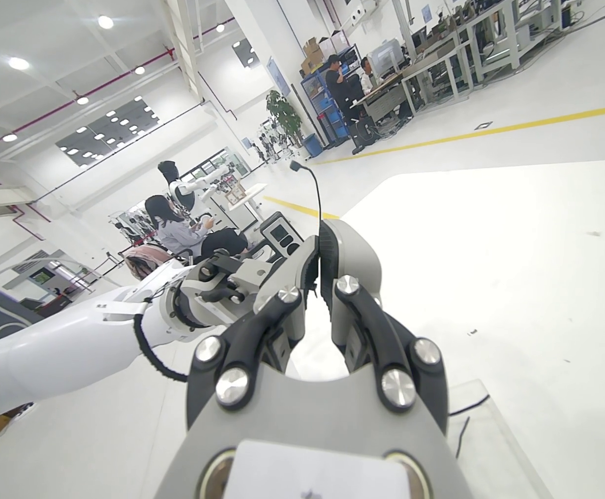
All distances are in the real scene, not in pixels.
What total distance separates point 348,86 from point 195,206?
326.1 centimetres

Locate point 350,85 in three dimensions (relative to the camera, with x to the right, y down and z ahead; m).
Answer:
(0.864, -2.924, 3.588)

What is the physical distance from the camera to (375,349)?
67 millimetres

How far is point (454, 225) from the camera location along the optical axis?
0.400 m

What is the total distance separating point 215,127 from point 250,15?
8.426ft

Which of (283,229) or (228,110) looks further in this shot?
(228,110)

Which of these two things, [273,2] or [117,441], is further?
[273,2]

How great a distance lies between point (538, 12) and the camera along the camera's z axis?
2.279m

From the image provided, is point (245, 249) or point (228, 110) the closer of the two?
point (245, 249)

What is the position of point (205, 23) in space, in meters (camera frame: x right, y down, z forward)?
(-2.147, -5.047, 4.654)

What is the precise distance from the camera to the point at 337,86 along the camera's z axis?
11.704ft

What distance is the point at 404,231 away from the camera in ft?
1.556

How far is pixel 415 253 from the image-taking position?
40.8 cm

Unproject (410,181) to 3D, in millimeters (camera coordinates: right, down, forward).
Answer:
(323, -205, 612)

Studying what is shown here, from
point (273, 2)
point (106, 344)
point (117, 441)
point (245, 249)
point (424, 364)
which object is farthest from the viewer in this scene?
point (273, 2)

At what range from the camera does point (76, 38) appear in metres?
3.687

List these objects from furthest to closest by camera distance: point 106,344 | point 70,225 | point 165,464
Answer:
1. point 70,225
2. point 165,464
3. point 106,344

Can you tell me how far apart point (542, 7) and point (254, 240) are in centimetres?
488.8

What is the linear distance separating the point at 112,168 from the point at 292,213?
15.401 feet

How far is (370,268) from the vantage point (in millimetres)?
90

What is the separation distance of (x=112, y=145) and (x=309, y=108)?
453.4cm

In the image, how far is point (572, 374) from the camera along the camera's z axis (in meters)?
0.192

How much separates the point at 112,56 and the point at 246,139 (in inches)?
111.04
